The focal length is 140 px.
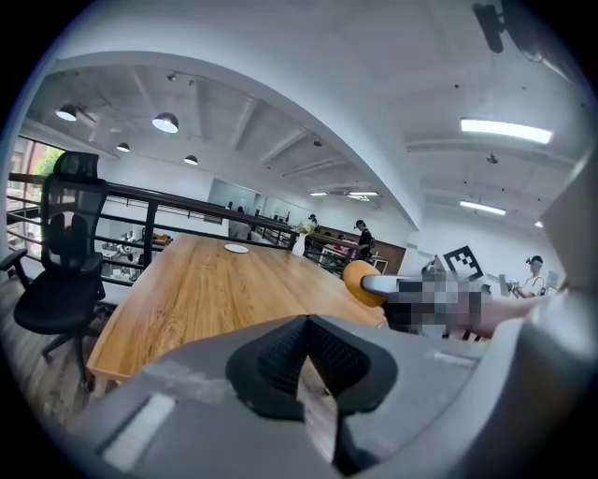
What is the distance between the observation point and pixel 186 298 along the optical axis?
309 millimetres

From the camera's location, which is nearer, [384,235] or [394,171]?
[394,171]

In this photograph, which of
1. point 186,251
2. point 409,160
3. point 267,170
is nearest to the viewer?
point 186,251

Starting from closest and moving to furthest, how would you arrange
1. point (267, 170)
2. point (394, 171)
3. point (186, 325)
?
point (186, 325)
point (394, 171)
point (267, 170)

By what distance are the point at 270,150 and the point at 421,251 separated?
6.678 metres

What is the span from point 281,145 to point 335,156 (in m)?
1.895

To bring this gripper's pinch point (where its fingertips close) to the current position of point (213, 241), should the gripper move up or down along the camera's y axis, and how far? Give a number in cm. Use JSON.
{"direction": "up", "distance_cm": 5.0}

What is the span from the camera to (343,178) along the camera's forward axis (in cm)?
504.5

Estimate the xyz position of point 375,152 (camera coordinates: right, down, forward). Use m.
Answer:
(1.150, -1.371, 1.825)

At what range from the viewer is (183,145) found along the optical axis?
3855 millimetres

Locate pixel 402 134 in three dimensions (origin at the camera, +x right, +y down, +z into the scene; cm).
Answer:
(210.7, -223.0, 212.7)

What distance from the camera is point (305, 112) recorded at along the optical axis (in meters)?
1.119

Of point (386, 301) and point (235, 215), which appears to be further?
point (235, 215)

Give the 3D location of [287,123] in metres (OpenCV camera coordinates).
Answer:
(-0.370, -3.244, 3.184)

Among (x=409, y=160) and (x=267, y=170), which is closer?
(x=409, y=160)

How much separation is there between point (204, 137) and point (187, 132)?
68.4 centimetres

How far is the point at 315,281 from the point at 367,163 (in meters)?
1.845

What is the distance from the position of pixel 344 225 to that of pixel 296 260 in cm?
539.3

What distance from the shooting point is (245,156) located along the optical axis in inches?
206.92

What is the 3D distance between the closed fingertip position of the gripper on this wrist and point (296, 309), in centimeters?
38.5

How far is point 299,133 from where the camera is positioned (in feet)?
11.071

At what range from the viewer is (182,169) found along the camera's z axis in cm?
418.2

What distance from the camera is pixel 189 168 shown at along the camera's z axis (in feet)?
14.136

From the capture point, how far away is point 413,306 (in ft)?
0.576

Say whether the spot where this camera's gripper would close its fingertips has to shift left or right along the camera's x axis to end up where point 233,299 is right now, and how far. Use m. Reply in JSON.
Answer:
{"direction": "left", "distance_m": 0.216}

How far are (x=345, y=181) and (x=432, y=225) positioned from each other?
3.592m

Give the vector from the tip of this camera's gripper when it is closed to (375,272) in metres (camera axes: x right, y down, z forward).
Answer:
(0.116, -0.001, 0.106)
